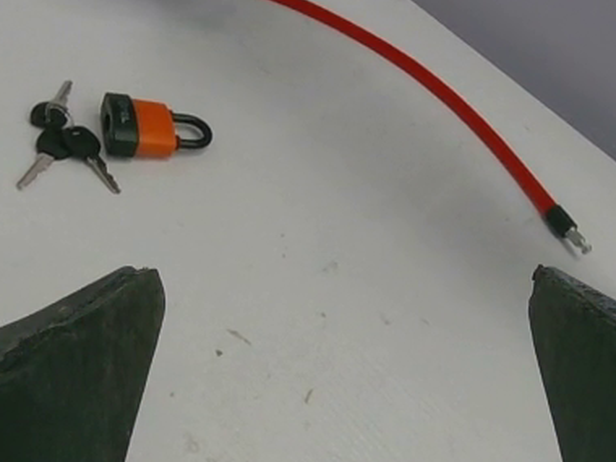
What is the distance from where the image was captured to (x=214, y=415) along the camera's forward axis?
327mm

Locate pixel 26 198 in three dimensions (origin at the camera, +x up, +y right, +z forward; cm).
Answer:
(1.9, -16.1, 37.1)

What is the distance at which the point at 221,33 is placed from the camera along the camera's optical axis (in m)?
0.552

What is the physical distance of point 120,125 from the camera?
0.403 m

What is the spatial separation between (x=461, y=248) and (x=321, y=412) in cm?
18.9

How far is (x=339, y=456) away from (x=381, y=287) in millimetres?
123

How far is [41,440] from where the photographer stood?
0.321 ft

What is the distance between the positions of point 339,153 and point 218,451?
0.855 feet

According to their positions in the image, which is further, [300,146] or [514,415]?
[300,146]

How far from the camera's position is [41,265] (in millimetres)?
348

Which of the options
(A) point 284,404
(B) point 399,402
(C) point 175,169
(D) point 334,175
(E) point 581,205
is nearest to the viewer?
(A) point 284,404

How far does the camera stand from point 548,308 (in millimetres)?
134

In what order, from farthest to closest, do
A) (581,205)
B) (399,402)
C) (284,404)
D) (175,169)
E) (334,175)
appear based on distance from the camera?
(581,205), (334,175), (175,169), (399,402), (284,404)

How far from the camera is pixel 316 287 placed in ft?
1.327

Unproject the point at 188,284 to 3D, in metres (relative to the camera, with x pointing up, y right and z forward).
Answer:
(-0.031, -0.068, 0.373)

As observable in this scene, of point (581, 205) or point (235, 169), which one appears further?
point (581, 205)

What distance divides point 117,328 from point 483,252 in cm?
39.7

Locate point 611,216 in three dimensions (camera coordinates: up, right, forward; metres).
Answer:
(0.014, 0.287, 0.585)

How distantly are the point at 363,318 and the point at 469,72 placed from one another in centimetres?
38.0

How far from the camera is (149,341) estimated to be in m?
0.148

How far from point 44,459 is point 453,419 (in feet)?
1.027

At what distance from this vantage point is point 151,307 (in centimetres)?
14.8

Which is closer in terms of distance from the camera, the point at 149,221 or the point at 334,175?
the point at 149,221
